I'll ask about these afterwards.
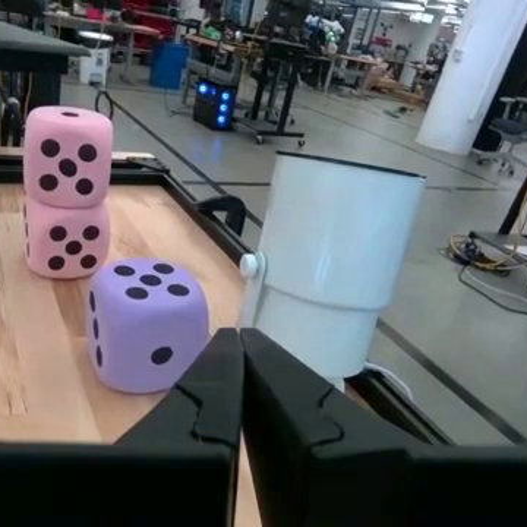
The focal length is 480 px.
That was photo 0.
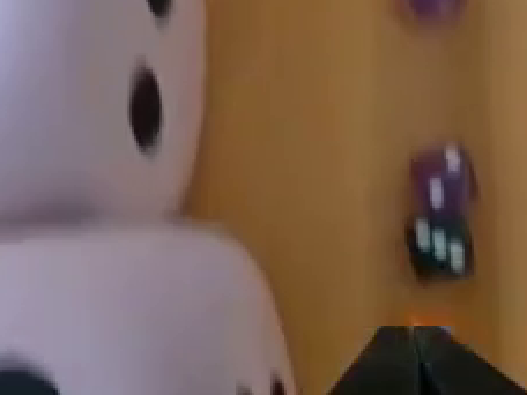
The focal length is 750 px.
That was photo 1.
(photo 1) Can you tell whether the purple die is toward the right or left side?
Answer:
Right
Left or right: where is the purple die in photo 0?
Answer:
Left
